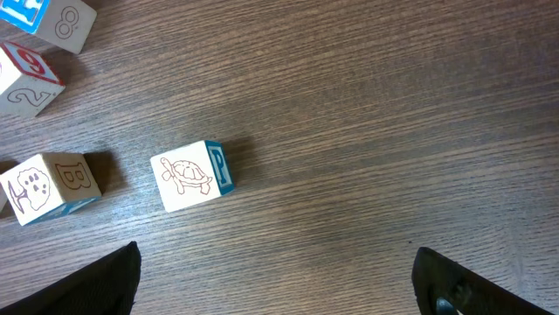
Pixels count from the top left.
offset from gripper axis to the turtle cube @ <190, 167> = Left: 4.3 cm and up: 0.7 cm.
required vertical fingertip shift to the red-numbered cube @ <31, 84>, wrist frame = Up: 4.2 cm.
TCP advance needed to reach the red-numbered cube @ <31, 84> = 9.2 cm.
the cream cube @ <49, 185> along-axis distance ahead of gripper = 5.7 cm.
